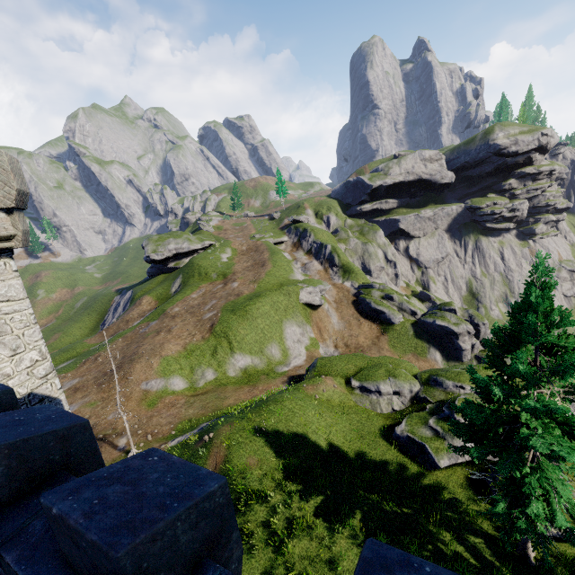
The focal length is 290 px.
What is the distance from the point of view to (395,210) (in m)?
68.8

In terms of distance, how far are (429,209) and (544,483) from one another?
6576cm

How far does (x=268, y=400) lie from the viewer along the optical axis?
20.5 meters

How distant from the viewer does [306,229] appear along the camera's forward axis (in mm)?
57688

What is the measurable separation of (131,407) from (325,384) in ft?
55.5

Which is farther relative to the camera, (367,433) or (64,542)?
(367,433)

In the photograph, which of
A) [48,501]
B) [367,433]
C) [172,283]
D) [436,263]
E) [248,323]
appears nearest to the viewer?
[48,501]

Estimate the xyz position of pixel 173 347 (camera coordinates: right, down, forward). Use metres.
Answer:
(-12.05, 6.34, 30.48)

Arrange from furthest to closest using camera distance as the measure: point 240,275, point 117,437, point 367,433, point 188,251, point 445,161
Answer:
point 445,161 > point 188,251 > point 240,275 > point 117,437 > point 367,433

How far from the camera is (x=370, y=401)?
74.9 ft

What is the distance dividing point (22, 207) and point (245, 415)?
1599 cm

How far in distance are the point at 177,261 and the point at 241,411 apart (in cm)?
4307

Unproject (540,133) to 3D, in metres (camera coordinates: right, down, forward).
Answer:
(53.22, -32.42, 60.50)

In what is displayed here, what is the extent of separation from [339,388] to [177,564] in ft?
71.9

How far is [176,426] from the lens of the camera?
2244 cm

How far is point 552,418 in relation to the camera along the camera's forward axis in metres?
10.2

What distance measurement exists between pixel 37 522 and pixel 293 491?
45.1 feet

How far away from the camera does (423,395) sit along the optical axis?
2173 cm

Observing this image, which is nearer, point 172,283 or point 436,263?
point 172,283

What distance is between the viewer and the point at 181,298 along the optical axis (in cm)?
4059

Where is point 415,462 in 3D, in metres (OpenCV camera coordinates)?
(7.54, 10.29, 16.94)

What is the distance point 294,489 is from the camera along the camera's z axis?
14859 millimetres

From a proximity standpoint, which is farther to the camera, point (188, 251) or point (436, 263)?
point (436, 263)
